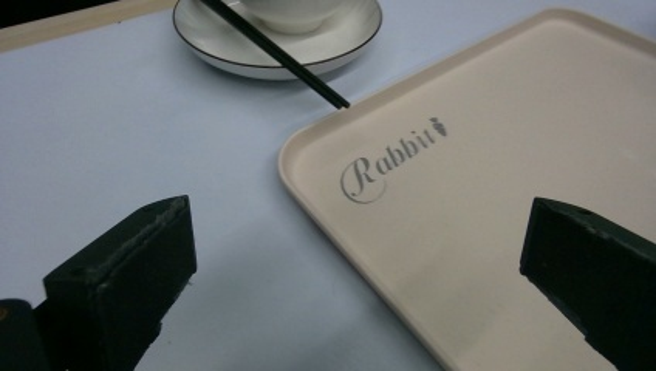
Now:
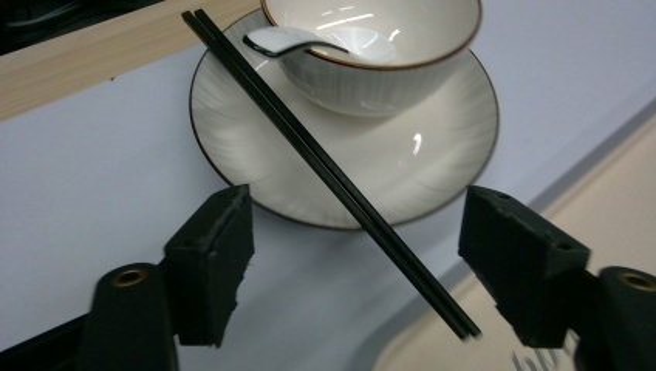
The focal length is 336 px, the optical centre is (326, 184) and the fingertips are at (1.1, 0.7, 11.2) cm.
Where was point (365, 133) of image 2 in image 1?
[300, 42]
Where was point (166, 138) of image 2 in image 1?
[157, 52]
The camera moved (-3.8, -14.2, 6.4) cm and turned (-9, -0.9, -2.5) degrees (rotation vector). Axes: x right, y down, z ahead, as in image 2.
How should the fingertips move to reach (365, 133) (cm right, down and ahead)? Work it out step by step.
Same point in image 1: (300, 42)
Lens distortion: small
With the camera's turn undone = (300, 42) rotated by (9, 0.9, 2.5) degrees = (311, -26)
Parallax in y = -26 - 133 = -159 px
Pixels from centre = -26 - 184 = -210 px
Depth = (focal length * move down - pixels from centre * move ahead) / parallax = (336 * (-14.2) - (-210) * 6.4) / (-159) = (-4771.2 - (-1344)) / (-159) = -3427.2 / (-159) = 21.6 cm
Right of the camera = (x - centre x) * depth / focal length = (365 - 326) * 21.6 / 336 = 2.5 cm
Down from the camera = (y - centre y) * depth / focal length = (133 - 184) * 21.6 / 336 = -3.3 cm
Offset = (right, down, depth) - fingertips = (2.5, -3.3, 21.6) - (1.1, 0.7, 11.2) = (1.4, -4.0, 10.4) cm
Would closing now pinch that exact spot? no
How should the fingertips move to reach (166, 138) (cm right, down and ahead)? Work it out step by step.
Same point in image 1: (157, 52)
Lens distortion: small
With the camera's turn undone = (157, 52) rotated by (9, 0.9, 2.5) degrees = (158, -20)
Parallax in y = -20 - 138 = -158 px
Pixels from centre = -20 - 184 = -204 px
Depth = (focal length * move down - pixels from centre * move ahead) / parallax = (336 * (-14.2) - (-204) * 6.4) / (-158) = (-4771.2 - (-1305.6)) / (-158) = -3465.6 / (-158) = 21.9 cm
Right of the camera = (x - centre x) * depth / focal length = (166 - 326) * 21.9 / 336 = -10.4 cm
Down from the camera = (y - centre y) * depth / focal length = (138 - 184) * 21.9 / 336 = -3.0 cm
Offset = (right, down, depth) - fingertips = (-10.4, -3.0, 21.9) - (1.1, 0.7, 11.2) = (-11.5, -3.7, 10.7) cm
Would closing now pinch that exact spot? no
